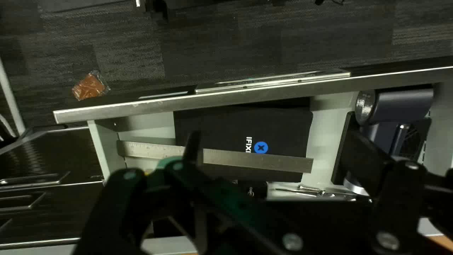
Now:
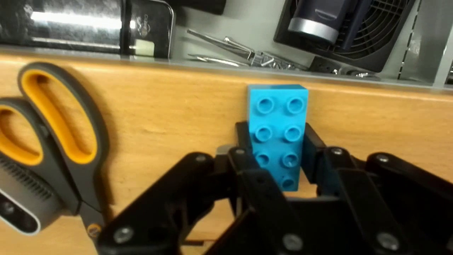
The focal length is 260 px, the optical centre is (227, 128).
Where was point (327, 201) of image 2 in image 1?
on the gripper
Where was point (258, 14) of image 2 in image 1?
[319, 168]
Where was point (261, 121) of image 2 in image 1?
out of view
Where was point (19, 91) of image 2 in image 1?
out of view
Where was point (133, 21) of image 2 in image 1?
hidden
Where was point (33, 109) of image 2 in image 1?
out of view
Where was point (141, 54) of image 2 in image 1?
hidden
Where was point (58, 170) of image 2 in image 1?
out of view
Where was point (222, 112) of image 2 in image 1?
out of view
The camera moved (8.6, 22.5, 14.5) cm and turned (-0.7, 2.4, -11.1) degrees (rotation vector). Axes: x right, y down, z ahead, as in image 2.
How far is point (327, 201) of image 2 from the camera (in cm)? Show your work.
Match in image 1: it moves with the camera, so can't triangulate
Depth by eye: about 9.5 cm
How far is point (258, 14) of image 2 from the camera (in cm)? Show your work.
Match in image 1: (319, 168)
Lens distortion: small
Corrected for the turn = (319, 168) rotated by (0.7, -2.4, 11.1) degrees = (298, 180)
Shift in y = 180 - 14 = 166 px
Pixels from centre = 180 - 128 = 52 px
Depth = (focal length * move down - pixels from centre * move ahead) / shift = (260 * 22.5 - 52 * 14.5) / 166 = (5850 - 754) / 166 = 5096 / 166 = 30.7 cm
